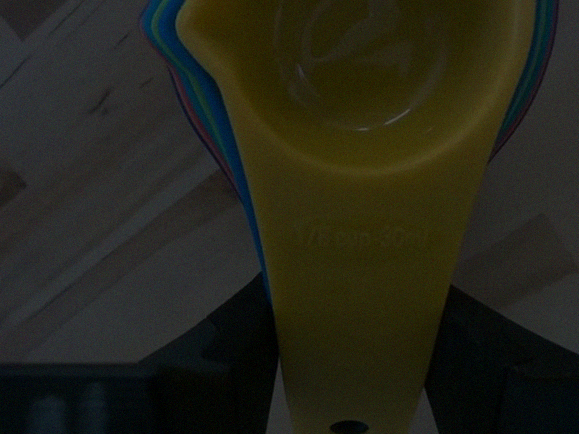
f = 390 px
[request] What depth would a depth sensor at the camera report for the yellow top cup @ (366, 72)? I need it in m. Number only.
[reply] 0.073
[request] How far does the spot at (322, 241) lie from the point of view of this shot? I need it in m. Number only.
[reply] 0.074
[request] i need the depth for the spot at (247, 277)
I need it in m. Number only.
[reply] 0.173
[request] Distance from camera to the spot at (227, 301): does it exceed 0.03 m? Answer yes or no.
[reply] yes
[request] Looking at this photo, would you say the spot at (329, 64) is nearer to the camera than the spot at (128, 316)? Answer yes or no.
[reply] yes
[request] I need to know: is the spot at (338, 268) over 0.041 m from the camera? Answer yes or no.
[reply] yes
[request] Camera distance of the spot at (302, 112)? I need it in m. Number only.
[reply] 0.076
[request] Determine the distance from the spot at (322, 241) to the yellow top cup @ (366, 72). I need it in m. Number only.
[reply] 0.033
